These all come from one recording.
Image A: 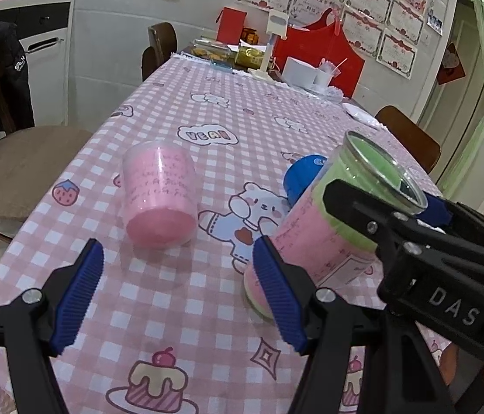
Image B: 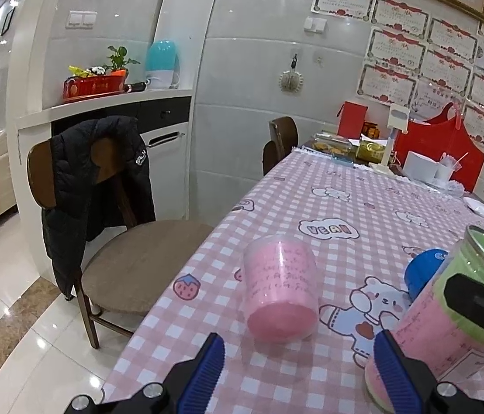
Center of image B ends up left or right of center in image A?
left
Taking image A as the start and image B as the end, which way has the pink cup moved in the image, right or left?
right
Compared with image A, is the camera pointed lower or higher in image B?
higher
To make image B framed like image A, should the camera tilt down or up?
down
